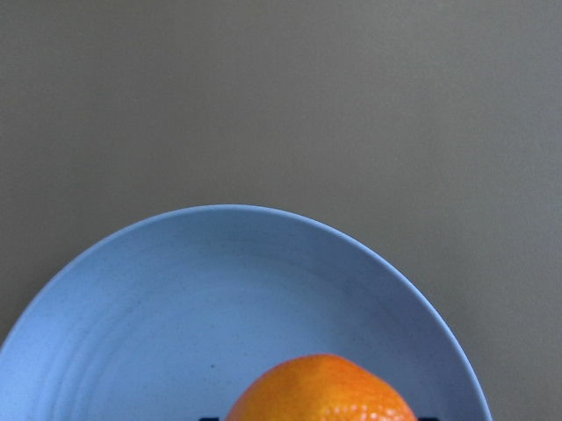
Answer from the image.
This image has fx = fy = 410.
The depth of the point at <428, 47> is 24 centimetres.
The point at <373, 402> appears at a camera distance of 12 centimetres.
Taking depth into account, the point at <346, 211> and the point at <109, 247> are 13 centimetres apart.
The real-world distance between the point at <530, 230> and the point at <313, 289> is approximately 12 centimetres.
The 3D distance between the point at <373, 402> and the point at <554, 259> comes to 14 centimetres.
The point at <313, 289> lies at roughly 21 centimetres from the camera.
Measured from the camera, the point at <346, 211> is 23 centimetres away.
